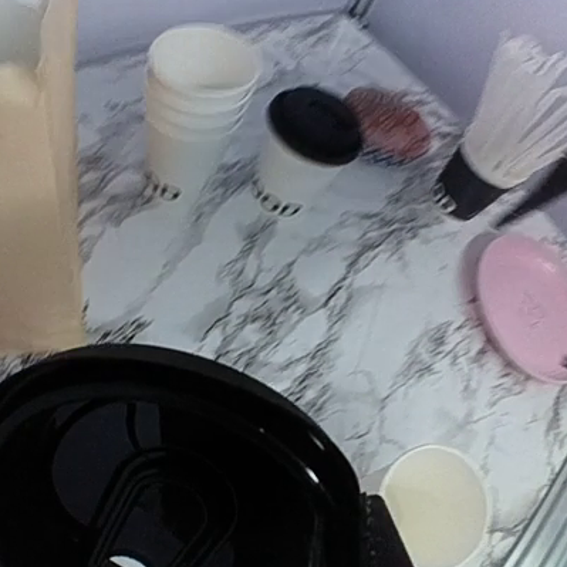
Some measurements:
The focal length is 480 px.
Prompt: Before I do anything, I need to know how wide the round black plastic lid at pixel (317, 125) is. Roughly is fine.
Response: approx. 86mm

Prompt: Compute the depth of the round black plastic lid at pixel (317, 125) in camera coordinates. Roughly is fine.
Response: approx. 392mm

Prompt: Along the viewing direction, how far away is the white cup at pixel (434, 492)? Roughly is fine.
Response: approx. 312mm

